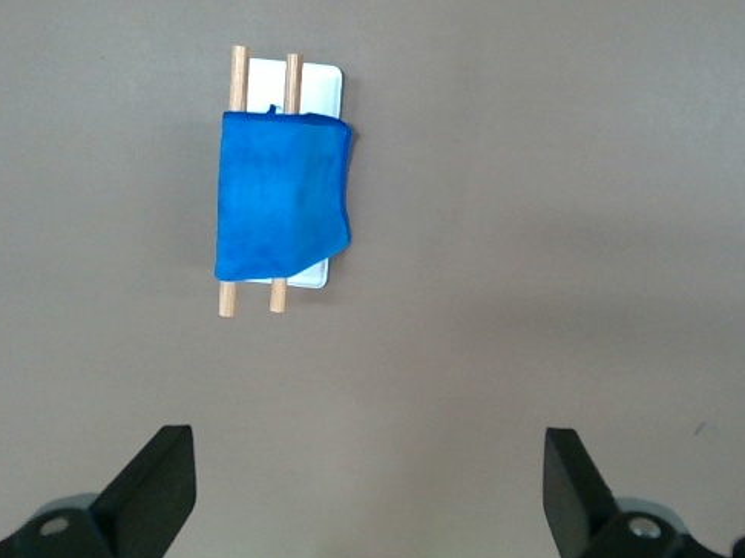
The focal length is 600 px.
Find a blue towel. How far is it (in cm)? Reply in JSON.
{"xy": [284, 224], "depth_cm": 55.0}
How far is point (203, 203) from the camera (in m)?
0.663
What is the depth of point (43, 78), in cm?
64.5
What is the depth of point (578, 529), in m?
0.120
